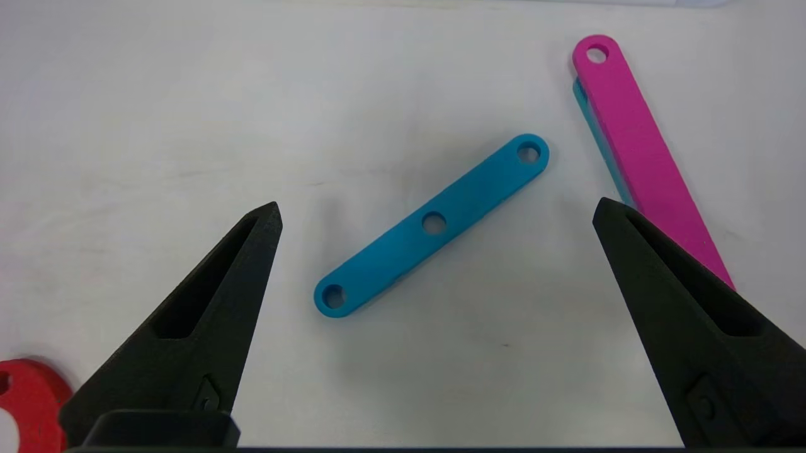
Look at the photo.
### To make the pink strip at [653, 180] bump the blue strip at [398, 250] by a sideways shove, should the shove go leftward or rightward, as the camera sees it?
leftward

### Working leftmost-first in the camera view, which should be grasped before the other, the pink strip at [653, 180] or the blue strip at [398, 250]?
the blue strip

